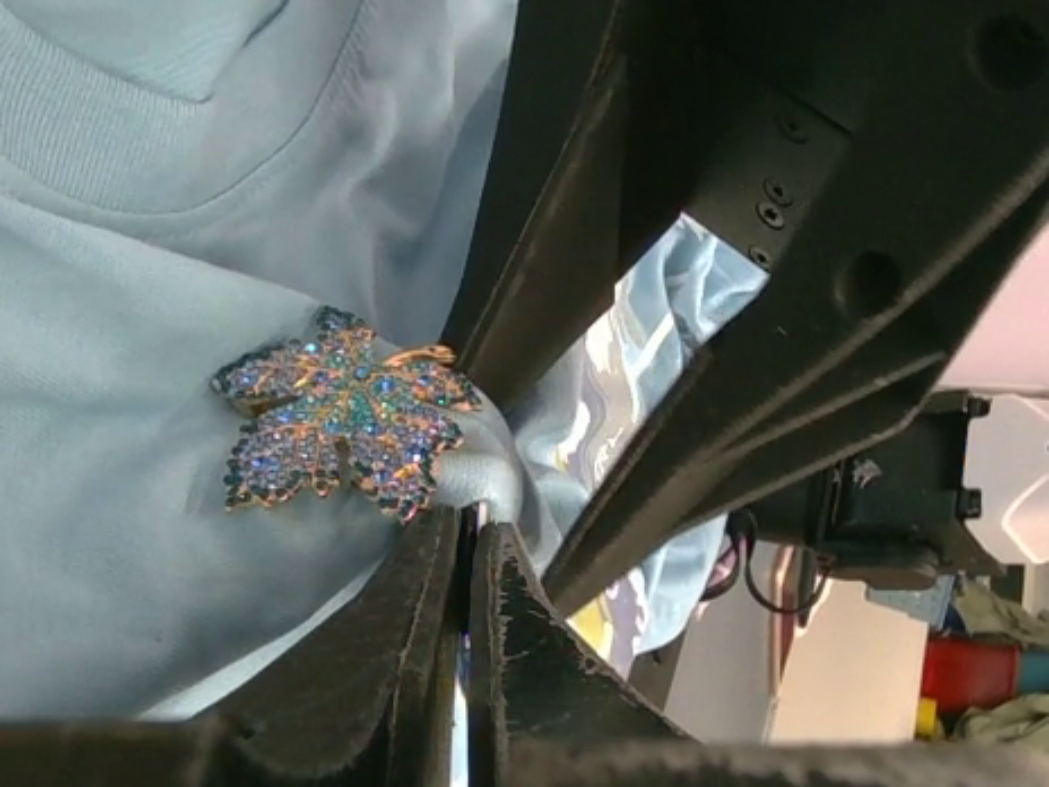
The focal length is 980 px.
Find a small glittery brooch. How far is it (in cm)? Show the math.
Location: (349, 424)
Opposite edges: (234, 404), (453, 421)
Size in the image = √((453 − 234)² + (421 − 404)²) = 220 px
Real size ≈ 3.6 cm
Depth = focal length × real size / size in the image = 980 × 3.6 / 220 = 16.0 cm
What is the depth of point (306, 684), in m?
0.083
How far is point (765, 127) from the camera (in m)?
0.156
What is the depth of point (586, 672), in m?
0.087
